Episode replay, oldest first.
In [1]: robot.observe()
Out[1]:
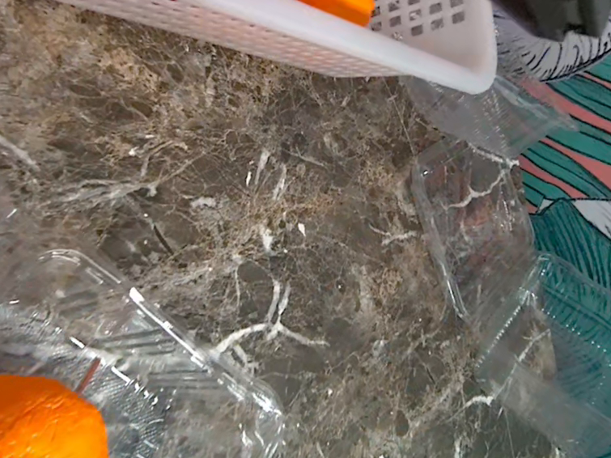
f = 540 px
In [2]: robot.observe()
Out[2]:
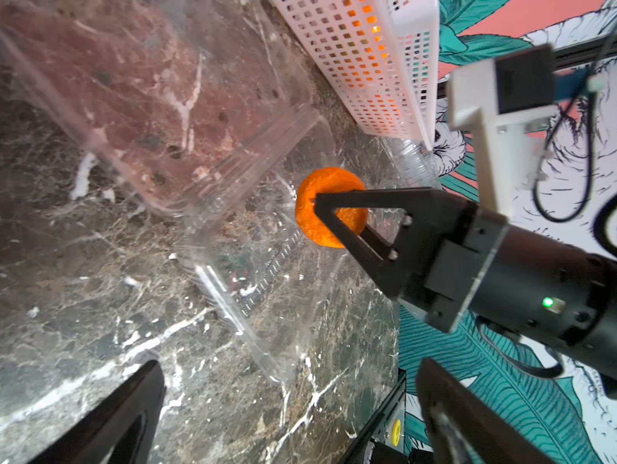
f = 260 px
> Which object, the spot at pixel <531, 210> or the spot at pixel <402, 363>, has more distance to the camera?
It would be the spot at pixel <402, 363>.
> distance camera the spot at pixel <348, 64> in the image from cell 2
Somewhere near 29.0 centimetres.
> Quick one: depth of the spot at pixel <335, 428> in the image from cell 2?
That's 38.6 centimetres.
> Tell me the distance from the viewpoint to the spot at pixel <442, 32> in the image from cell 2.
Roughly 58.2 centimetres.
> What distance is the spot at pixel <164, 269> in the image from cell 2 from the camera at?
Roughly 16.6 centimetres.
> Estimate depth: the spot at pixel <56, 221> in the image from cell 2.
Somewhere near 11.8 centimetres.
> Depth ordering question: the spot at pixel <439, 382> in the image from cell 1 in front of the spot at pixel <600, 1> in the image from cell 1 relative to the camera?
no
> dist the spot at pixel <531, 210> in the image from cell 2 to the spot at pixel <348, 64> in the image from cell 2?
That's roughly 59.6 centimetres.
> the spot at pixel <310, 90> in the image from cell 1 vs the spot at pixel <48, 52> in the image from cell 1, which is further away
That's the spot at pixel <310, 90> in the image from cell 1.
